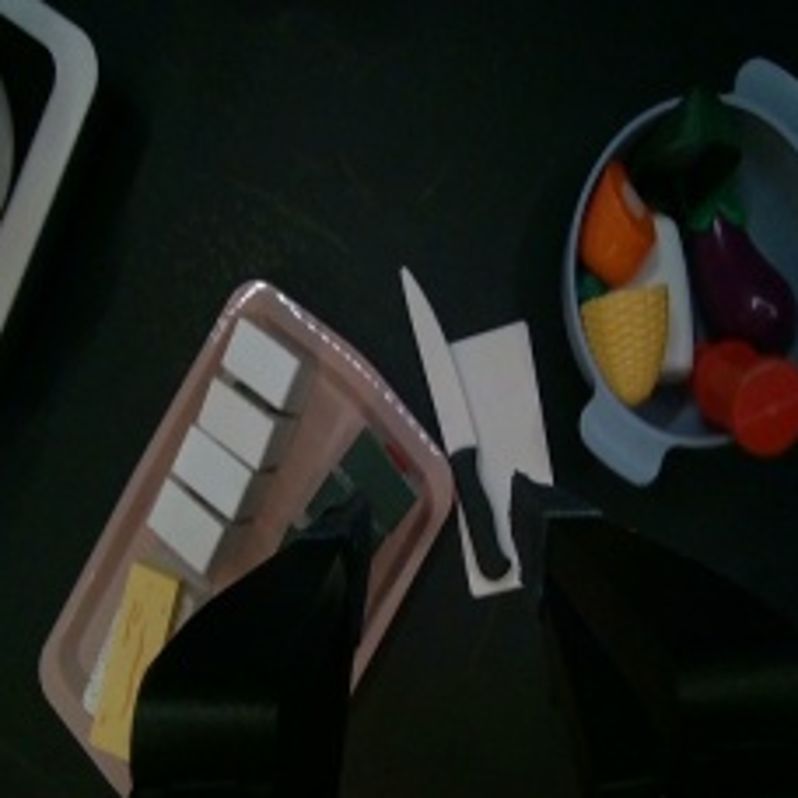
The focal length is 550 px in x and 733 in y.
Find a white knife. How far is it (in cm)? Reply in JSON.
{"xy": [446, 393], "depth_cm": 29.6}
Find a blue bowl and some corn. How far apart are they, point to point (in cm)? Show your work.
Blue bowl: at (778, 141), depth ~ 24.4 cm
Corn: at (631, 337), depth ~ 23.4 cm
Difference in the image plane ~ 9.8 cm
Depth difference = 24.4 - 23.4 = 1.0 cm
Straight-line distance = sqrt(difference in the image plane**2 + depth difference**2) = sqrt(9.8**2 + 1.0**2) = 9.9 cm
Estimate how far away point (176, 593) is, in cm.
28.0
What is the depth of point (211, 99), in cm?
30.5
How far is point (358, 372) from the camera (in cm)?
29.3
